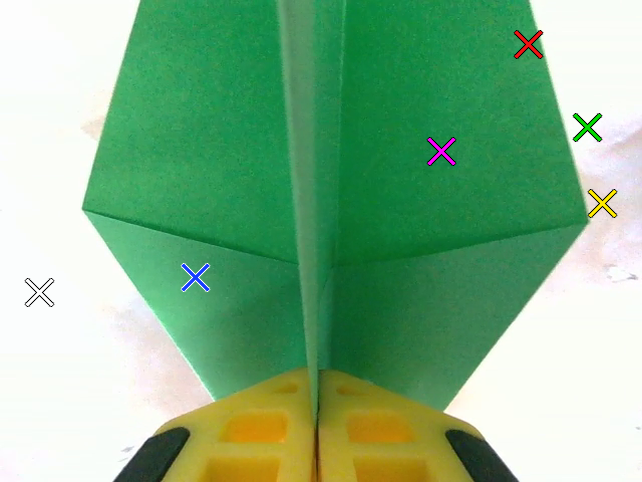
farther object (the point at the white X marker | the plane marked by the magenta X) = the point at the white X marker
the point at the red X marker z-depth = 0.076 meters
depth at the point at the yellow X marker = 0.131 meters
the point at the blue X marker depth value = 0.086 meters
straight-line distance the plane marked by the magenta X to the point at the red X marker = 0.026 meters
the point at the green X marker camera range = 0.124 meters
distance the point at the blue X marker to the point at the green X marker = 0.127 meters
